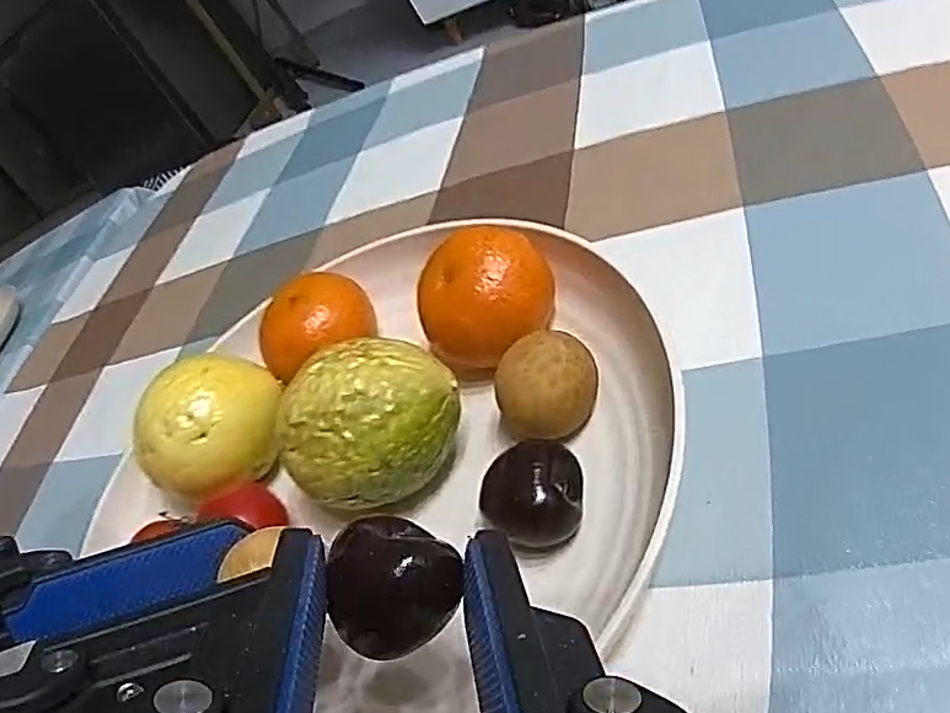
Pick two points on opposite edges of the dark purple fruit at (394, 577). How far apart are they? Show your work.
True size ≈ 2.5 cm
Edge pixels: (394, 516), (394, 658)
Apparent size = 658 - 516 = 142 px
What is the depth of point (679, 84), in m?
0.290
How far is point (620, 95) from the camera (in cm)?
30.7
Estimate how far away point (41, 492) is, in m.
0.347
